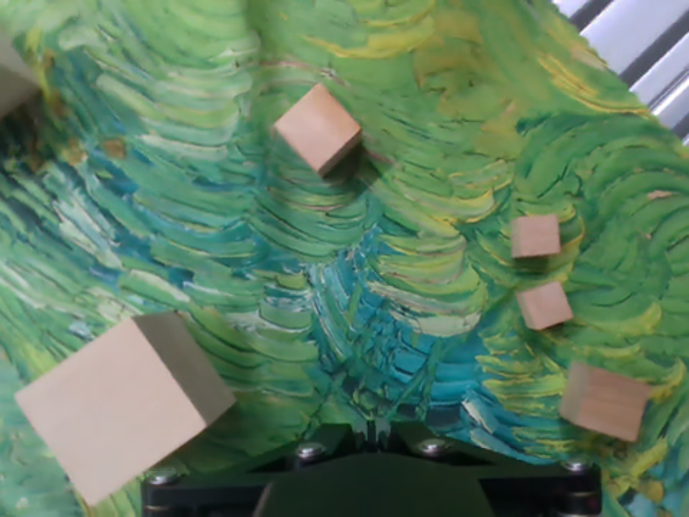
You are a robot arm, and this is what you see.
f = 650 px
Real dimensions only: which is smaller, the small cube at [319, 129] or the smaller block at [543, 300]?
The smaller block
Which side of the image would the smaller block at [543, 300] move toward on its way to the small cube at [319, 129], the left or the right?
Left
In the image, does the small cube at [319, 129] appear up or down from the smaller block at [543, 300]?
Up
